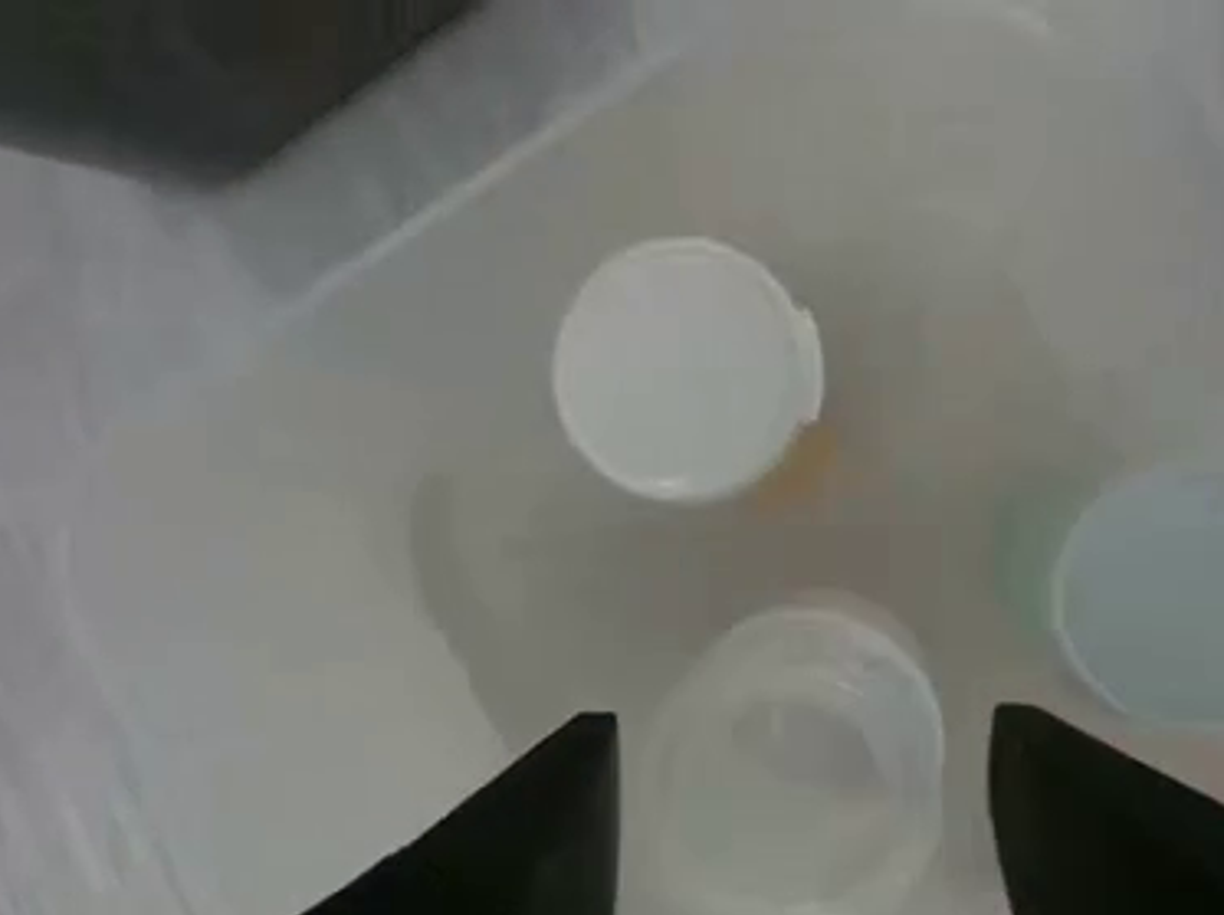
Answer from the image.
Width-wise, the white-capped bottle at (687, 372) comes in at 0.028 m.
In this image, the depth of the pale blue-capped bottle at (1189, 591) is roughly 0.104 m.
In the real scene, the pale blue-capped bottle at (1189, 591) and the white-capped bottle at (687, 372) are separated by 0.055 m, point to point.
